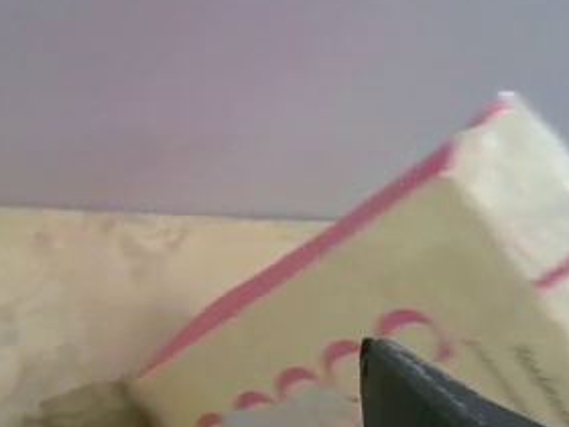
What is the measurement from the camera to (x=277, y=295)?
0.380m

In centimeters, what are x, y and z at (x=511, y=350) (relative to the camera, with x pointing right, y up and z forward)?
(8.9, -5.5, 33.1)

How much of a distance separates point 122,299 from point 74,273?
0.038 m

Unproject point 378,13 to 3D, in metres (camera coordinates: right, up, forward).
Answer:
(0.053, 0.117, 0.475)

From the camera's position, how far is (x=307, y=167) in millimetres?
616

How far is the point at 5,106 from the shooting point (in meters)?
0.423

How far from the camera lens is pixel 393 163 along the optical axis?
2.170ft

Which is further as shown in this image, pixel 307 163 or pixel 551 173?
pixel 307 163

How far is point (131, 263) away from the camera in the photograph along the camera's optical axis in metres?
0.549

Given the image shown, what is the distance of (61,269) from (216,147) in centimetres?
13.3

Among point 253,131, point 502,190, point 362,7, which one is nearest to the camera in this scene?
point 502,190

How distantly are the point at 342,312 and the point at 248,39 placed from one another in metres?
0.176

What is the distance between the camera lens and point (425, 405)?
0.375 ft

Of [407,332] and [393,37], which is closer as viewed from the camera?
[407,332]

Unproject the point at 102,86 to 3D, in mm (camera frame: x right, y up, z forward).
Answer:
(-103, 72, 441)

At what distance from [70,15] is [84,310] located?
0.666ft

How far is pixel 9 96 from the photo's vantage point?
1.371ft

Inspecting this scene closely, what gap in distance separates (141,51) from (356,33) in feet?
0.442

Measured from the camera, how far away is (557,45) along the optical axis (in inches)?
23.06

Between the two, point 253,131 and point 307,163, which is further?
point 307,163

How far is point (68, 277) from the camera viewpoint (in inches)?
20.02

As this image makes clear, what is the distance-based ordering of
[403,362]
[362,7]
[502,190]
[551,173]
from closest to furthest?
1. [403,362]
2. [502,190]
3. [551,173]
4. [362,7]

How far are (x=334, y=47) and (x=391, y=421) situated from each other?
38.4 cm
